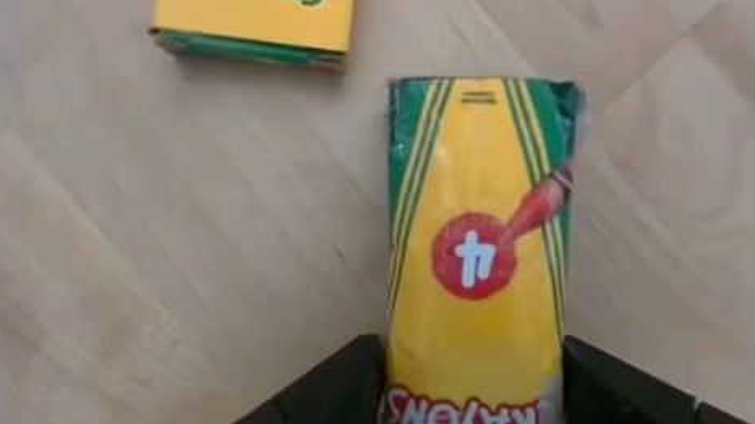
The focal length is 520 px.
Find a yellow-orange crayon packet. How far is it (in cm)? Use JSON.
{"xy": [483, 128], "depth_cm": 8.3}
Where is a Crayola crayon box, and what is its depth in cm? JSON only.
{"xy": [253, 15], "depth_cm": 9.6}
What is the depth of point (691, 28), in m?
0.11
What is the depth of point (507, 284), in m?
0.08
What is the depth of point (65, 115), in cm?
10.2
